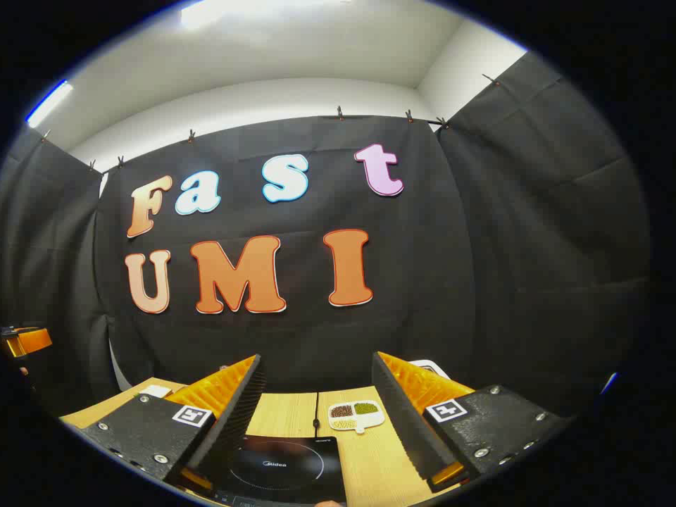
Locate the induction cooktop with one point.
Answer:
[284,472]

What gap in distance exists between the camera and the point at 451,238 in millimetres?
894

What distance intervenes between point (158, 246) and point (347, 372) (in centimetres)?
102.1

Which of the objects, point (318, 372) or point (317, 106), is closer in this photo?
point (318, 372)

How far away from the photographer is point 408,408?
0.237ft

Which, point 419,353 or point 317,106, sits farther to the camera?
point 317,106

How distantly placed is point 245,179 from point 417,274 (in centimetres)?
85.0

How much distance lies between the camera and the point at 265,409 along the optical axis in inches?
22.82

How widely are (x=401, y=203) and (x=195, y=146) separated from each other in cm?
106.7

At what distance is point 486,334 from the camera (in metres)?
0.756

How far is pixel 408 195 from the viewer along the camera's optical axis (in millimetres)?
923

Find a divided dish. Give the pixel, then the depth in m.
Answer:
(356, 415), 0.514 m

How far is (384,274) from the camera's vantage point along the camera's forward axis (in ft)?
2.829

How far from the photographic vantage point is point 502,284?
73.3cm

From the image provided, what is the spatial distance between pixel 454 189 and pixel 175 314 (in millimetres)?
1412

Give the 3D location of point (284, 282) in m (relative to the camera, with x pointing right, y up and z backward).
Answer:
(-0.201, -0.122, -0.821)

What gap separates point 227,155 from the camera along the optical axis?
874 millimetres

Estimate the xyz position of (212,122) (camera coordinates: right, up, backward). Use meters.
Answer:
(-0.696, 0.881, -0.942)
